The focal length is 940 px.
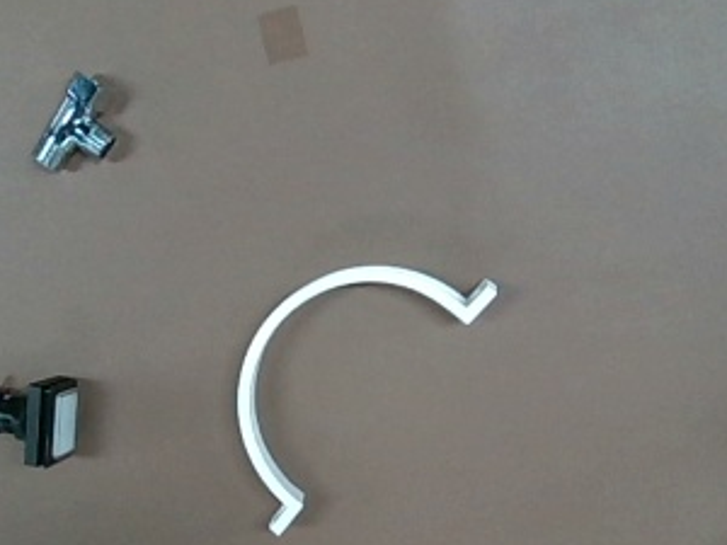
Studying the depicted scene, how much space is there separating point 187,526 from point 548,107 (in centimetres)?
33.7

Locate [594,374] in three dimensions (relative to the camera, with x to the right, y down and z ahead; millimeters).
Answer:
(140, 62, 569)

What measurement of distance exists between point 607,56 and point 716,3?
6.8 cm

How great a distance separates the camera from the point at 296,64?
559 mm

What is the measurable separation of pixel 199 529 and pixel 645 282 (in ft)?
1.03

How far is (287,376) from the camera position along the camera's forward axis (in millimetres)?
572

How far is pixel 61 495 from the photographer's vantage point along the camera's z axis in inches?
22.83

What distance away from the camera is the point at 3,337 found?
573mm

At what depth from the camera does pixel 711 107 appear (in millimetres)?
557

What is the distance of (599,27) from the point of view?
0.56 meters

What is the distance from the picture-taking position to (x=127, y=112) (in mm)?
562

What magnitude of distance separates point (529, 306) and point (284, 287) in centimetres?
14.8

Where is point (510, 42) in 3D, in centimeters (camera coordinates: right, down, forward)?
(8.5, -13.3, 55.6)

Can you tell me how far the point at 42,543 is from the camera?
1.910ft

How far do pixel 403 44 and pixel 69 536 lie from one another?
367 mm

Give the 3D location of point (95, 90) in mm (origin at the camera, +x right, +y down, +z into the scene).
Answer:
(-158, -107, 556)

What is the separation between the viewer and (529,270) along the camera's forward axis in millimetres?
565

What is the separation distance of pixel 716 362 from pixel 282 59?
1.036 feet
